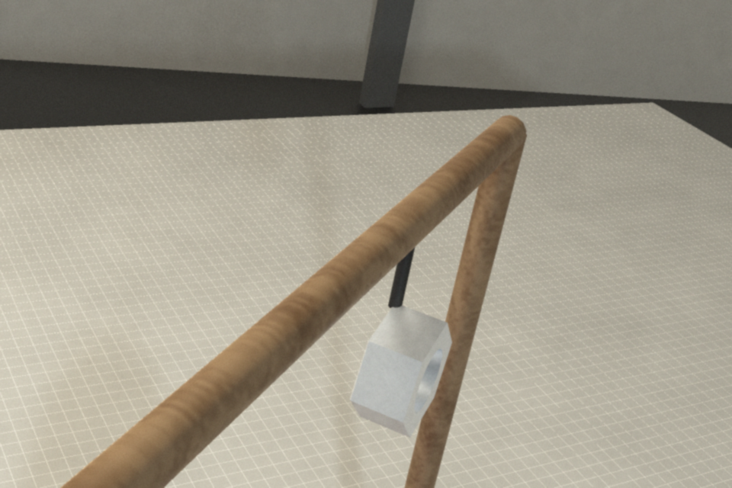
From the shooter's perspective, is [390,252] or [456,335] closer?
[390,252]

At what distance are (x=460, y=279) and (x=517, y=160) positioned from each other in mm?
41

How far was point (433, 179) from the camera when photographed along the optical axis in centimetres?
25.4

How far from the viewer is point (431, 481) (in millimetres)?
358

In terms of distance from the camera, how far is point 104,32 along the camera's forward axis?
2917mm

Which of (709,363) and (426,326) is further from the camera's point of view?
(709,363)

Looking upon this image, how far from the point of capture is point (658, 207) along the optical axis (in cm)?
85.1

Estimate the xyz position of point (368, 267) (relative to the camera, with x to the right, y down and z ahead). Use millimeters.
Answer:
(1, 5, 215)

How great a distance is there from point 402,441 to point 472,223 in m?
0.245

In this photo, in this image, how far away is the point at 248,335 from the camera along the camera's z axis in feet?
0.605

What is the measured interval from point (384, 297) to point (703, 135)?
49.5 centimetres

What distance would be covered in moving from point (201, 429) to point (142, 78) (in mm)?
2866

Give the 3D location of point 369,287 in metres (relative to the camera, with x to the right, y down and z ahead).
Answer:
(0.001, 0.009, 0.216)

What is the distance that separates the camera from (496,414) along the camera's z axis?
57.0 centimetres

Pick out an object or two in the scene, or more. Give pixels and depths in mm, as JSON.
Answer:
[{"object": "nut", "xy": [401, 369], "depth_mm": 243}]

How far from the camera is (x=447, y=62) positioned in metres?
3.262

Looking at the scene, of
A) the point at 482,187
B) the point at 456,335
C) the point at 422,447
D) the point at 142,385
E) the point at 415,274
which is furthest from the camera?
the point at 415,274

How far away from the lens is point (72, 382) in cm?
53.2
